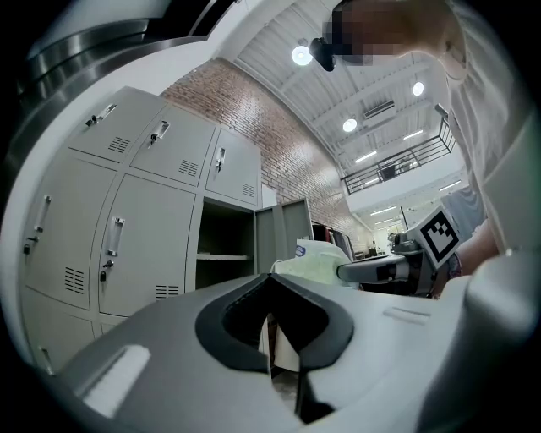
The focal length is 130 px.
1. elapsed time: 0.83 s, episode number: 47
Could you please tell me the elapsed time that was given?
The elapsed time given is 0.83 s.
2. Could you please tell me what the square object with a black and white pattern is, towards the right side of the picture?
A black and white fiducial marker
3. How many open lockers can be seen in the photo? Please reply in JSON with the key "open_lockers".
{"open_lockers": 1}
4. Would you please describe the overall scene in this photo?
This is a wide-angle view from a gripper in a bright indoor space with a high white ceiling and a brick wall. Grey metal lockers stand on the left, one of them open, and a pale bag-like item is near the centre. A person is partly visible on the right, near a second device carrying a patterned marker.
5. how far away is the spot at pixel (256,267) from the camera in this shot
20.3 in, roughly.
